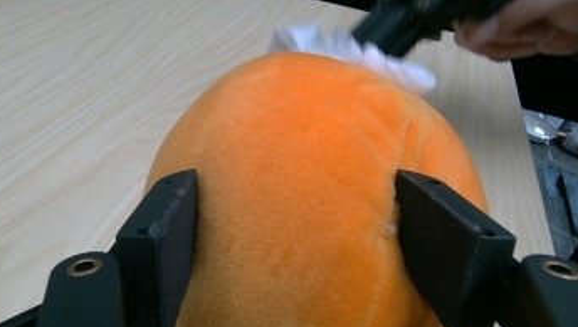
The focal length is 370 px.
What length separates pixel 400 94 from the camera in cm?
10.9

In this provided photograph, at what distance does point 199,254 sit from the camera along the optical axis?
0.278 feet

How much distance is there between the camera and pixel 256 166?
0.288ft

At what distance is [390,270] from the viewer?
0.085 metres

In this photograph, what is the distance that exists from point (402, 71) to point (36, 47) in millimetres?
302

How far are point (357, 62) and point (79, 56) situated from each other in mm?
249

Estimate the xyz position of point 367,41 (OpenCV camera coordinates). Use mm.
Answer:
(36, -57, 173)

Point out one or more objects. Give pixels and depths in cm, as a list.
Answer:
- plush ball [303,180]: 8.7 cm
- tissue [353,51]: 16.5 cm

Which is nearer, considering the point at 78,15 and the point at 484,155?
the point at 484,155

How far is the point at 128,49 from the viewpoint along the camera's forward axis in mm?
313

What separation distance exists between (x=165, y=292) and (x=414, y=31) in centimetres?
15.8

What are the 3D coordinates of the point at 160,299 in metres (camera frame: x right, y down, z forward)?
(-0.023, 0.025, 0.064)

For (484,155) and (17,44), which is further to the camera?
(17,44)

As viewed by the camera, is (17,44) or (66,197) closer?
(66,197)

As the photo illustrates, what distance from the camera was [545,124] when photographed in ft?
4.969

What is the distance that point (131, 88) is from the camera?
270 mm

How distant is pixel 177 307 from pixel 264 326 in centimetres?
1.9

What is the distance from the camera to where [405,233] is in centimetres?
8.9
